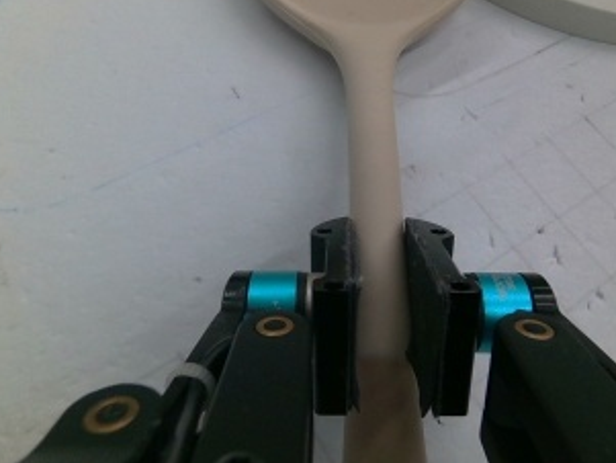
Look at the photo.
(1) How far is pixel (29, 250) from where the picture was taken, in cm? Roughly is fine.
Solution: 13
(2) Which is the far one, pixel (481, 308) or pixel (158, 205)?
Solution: pixel (158, 205)
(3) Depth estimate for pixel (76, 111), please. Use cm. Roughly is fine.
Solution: 15
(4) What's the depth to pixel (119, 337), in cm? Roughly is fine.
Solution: 12
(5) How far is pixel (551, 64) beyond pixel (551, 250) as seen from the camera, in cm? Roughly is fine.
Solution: 3
